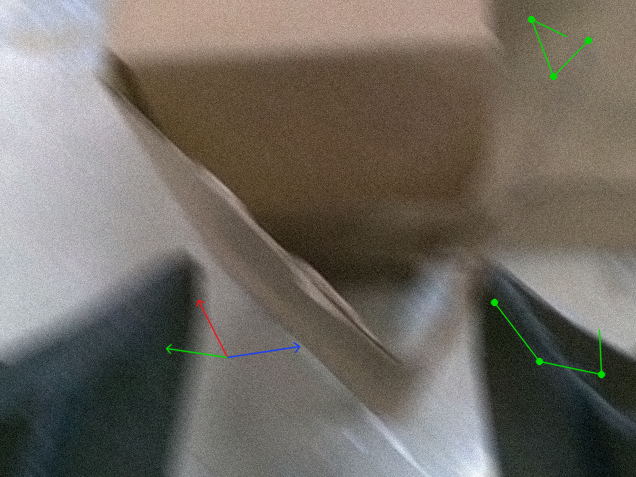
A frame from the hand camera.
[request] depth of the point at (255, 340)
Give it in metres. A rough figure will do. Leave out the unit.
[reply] 0.20
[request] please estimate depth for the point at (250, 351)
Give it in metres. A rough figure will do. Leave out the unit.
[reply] 0.20
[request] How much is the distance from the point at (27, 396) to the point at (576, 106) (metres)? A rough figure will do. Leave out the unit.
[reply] 0.21
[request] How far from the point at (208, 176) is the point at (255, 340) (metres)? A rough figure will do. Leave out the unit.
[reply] 0.09
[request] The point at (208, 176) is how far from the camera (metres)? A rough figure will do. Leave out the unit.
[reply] 0.12
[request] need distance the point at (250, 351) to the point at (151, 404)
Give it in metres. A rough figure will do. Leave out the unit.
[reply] 0.08
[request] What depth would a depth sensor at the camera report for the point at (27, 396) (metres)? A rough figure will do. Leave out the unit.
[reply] 0.09
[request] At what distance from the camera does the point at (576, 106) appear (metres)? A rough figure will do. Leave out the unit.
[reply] 0.25
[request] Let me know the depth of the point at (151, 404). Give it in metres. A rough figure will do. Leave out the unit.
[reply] 0.12
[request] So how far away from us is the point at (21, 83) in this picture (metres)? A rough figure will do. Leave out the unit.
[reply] 0.21
